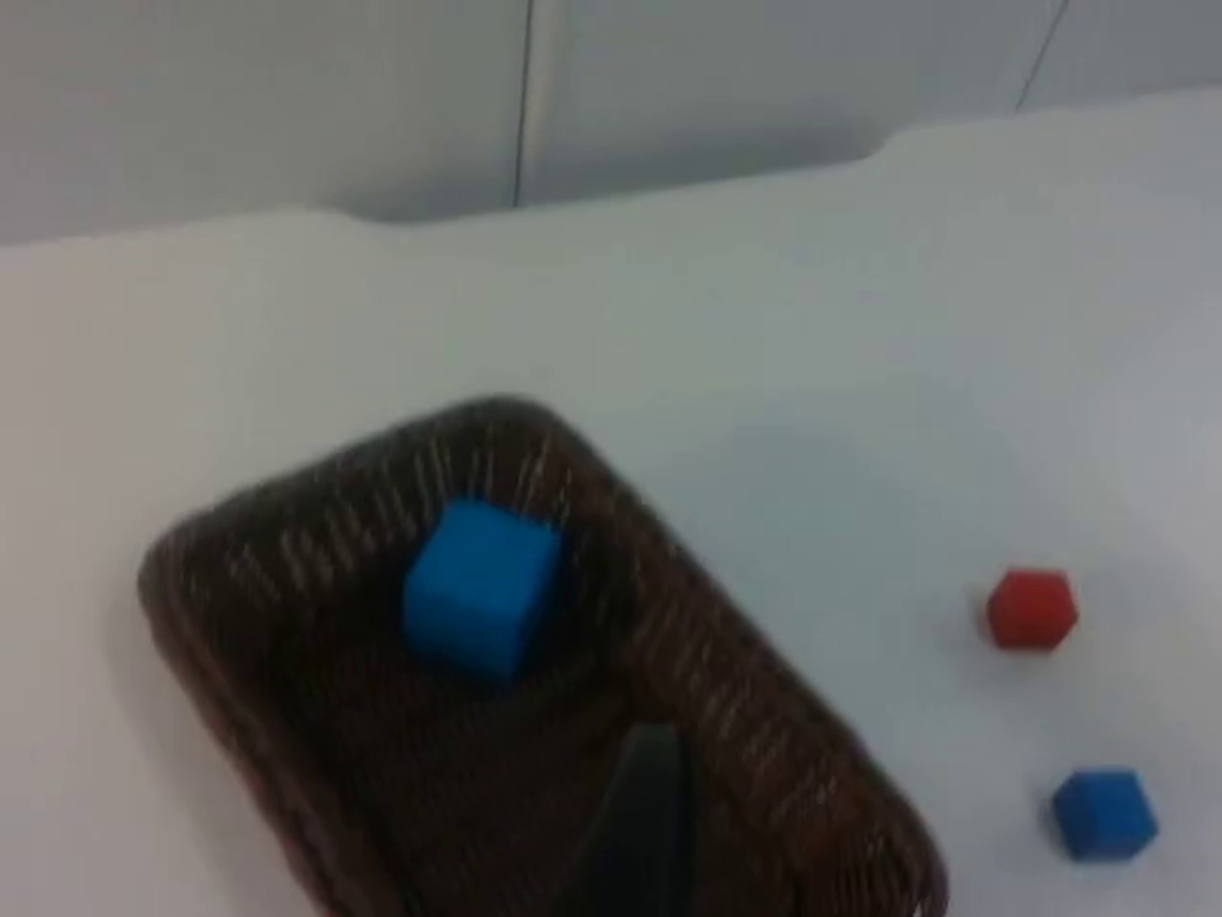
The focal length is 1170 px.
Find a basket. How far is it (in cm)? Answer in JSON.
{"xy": [766, 669], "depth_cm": 45.5}
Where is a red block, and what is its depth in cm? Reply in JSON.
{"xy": [1032, 608], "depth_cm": 54.7}
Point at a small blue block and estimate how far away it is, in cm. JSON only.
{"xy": [1104, 812], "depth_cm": 48.1}
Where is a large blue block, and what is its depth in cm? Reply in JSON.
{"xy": [480, 587], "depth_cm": 46.6}
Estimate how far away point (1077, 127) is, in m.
0.887
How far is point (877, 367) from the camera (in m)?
0.684
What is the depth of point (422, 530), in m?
0.536
